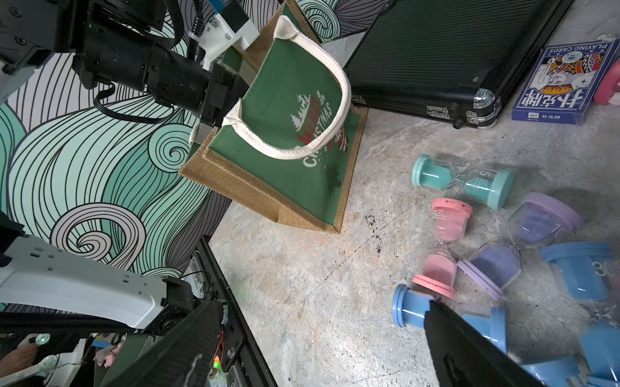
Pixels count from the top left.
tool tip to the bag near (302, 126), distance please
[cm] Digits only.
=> 25.4
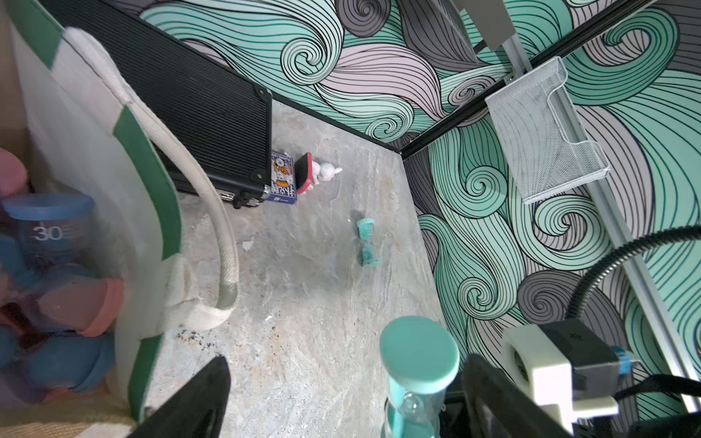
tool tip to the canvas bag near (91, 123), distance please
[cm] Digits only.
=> 19.7
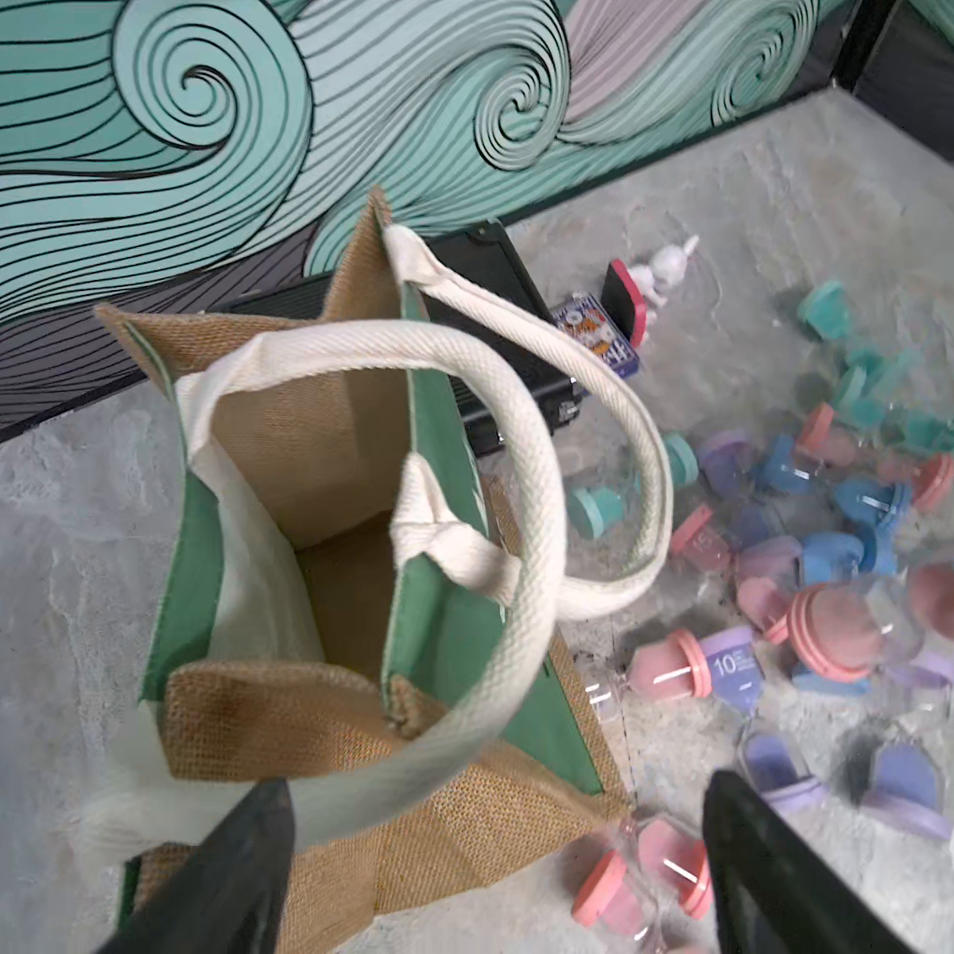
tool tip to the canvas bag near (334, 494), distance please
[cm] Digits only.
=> 28.4
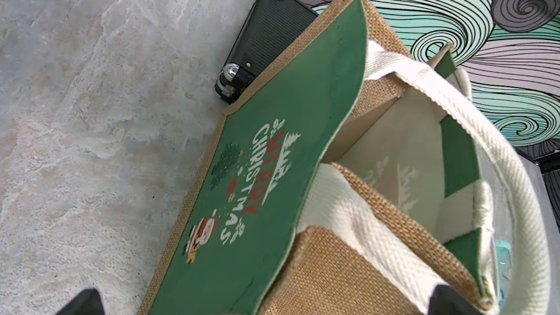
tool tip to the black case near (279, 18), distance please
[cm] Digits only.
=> 43.6
